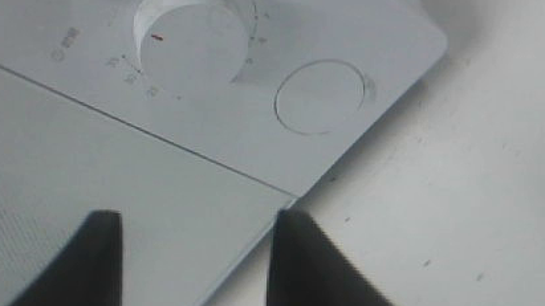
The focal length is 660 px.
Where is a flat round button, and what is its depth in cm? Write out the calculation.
Pixel: (321, 96)
Edges: (284, 125), (353, 67)
Apparent size = √((353 − 284)² + (125 − 67)²) = 90 px
Real size ≈ 3.3 cm
Depth = focal length × real size / apparent size = 660 × 3.3 / 90 = 24.2 cm
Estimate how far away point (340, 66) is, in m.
0.234
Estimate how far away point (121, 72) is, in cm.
22.5
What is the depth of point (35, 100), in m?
0.228
